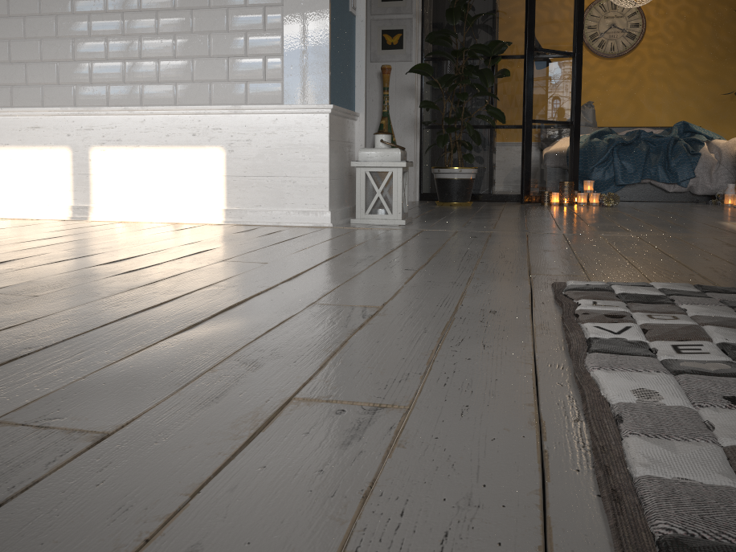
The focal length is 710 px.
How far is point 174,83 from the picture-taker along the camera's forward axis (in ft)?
11.6

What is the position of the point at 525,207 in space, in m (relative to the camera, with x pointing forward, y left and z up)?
(5.24, -1.16, 0.51)

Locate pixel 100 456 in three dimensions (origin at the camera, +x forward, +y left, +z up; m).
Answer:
(0.75, 0.28, -0.19)

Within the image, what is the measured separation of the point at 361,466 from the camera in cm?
73

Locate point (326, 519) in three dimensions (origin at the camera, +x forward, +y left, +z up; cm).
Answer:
(63, 4, -21)

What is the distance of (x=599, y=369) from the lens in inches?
39.1

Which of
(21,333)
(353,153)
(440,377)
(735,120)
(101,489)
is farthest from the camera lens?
(735,120)

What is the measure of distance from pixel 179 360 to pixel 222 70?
2.66m

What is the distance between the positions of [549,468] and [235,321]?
81 centimetres

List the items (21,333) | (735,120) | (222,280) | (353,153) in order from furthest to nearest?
(735,120) > (353,153) > (222,280) > (21,333)

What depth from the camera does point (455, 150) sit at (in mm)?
5607

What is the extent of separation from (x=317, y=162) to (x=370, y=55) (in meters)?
2.81

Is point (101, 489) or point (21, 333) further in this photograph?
point (21, 333)

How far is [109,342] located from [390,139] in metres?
2.66

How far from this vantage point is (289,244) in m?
2.71

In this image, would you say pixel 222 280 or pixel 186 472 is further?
pixel 222 280

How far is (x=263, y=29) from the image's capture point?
11.2 feet

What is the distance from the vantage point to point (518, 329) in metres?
1.34

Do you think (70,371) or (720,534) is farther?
(70,371)

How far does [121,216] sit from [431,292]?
249 cm

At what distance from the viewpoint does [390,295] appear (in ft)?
5.53

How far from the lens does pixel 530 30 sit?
211 inches

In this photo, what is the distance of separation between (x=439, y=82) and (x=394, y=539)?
5.02 meters
